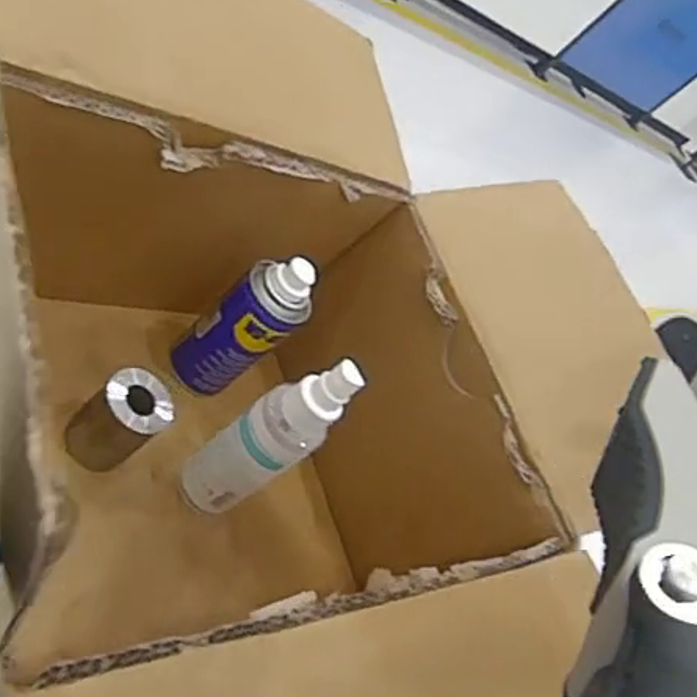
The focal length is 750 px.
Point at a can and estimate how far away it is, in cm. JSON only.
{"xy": [243, 323], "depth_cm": 42.7}
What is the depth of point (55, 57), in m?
0.330
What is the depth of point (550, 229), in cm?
50.3
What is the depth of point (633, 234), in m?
3.558
